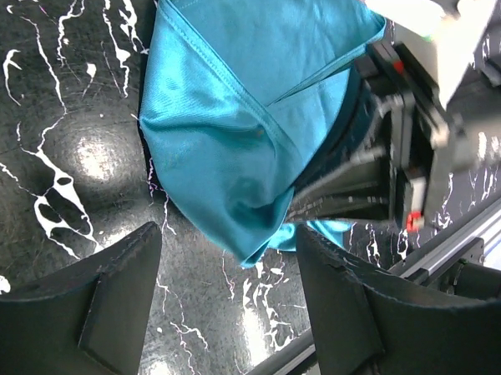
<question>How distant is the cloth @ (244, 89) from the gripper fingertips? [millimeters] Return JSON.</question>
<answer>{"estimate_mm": 129}</answer>
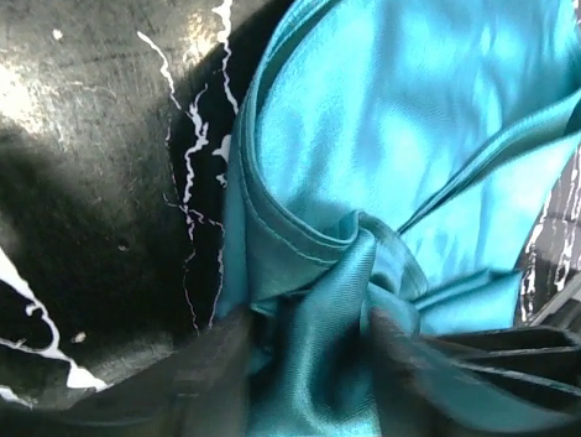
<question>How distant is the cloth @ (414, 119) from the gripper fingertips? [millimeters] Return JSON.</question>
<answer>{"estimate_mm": 87}</answer>
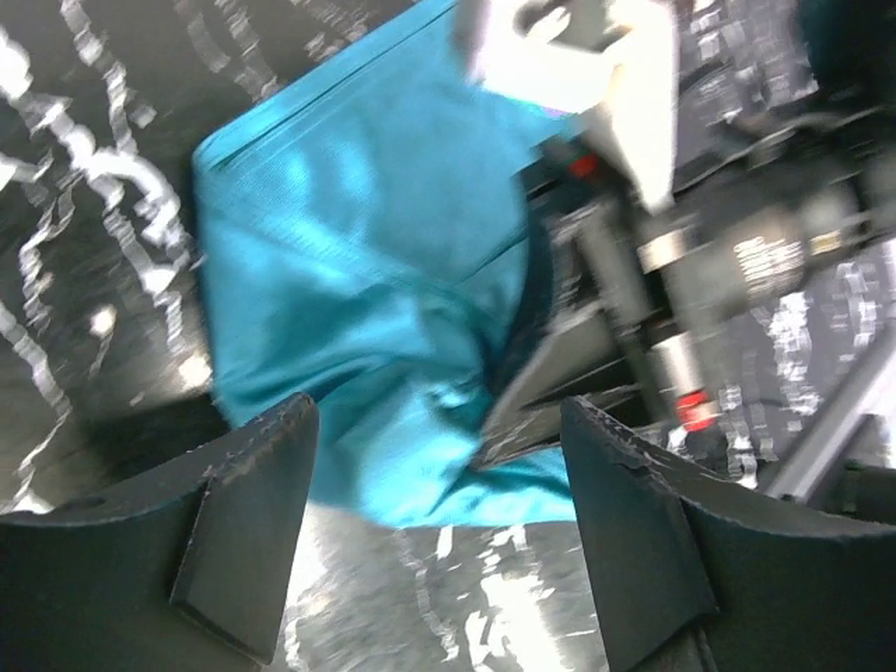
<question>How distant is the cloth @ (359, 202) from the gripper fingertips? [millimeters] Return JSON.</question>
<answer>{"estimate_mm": 109}</answer>
